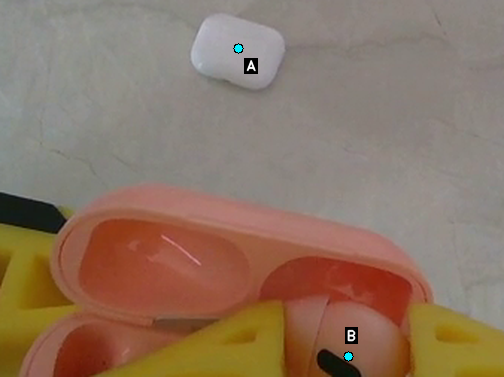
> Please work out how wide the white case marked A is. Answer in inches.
2.3
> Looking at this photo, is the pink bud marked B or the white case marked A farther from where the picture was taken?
white case
